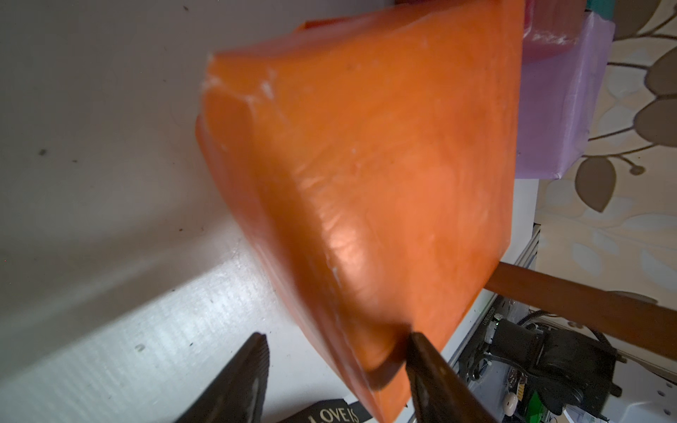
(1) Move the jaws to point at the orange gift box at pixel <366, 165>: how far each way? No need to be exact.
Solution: right by 7 millimetres / up by 70 millimetres
